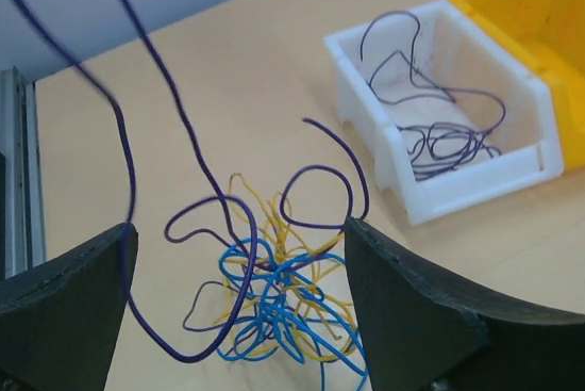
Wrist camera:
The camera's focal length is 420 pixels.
Tell me how far the end effector's fingertips are from the white rectangular plastic bin @ (456, 54).
Distance is 32.8 cm.
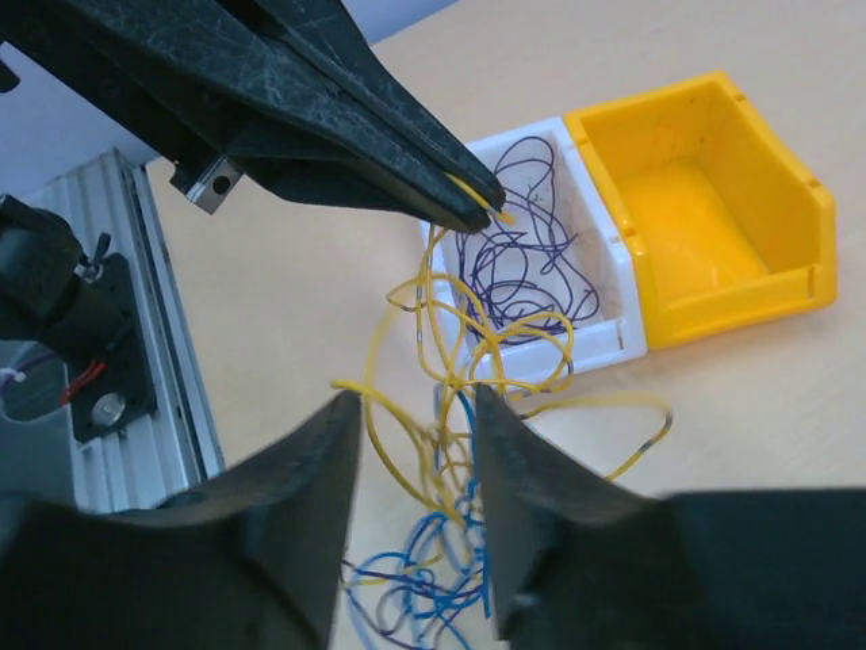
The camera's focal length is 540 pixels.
Tell me how far the end effector's fingertips are from the yellow bin @ (725, 224).
Distance is 35.3 cm.
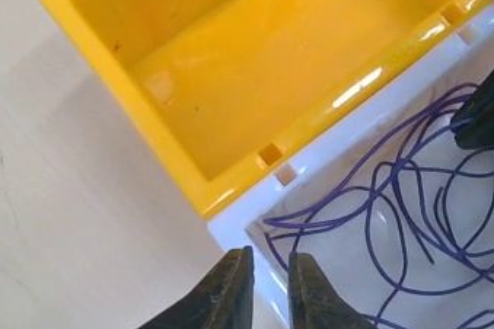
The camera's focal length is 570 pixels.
Tell me how far the end effector's fingertips are from the yellow bin @ (265, 0).
Distance is 19.6 cm.
